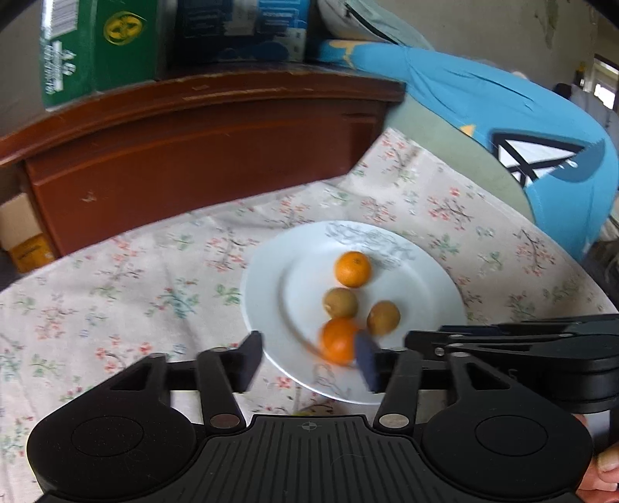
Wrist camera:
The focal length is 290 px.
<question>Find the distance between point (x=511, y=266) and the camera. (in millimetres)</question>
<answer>271 mm.</answer>
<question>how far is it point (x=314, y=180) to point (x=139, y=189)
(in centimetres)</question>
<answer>22.6 cm.</answer>
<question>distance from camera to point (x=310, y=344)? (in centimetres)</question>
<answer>21.8 cm.</answer>
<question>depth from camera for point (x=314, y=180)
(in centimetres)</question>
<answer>38.2 cm.</answer>
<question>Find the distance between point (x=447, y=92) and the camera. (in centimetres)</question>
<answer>27.6 cm.</answer>
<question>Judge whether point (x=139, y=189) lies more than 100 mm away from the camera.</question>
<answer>Yes.</answer>
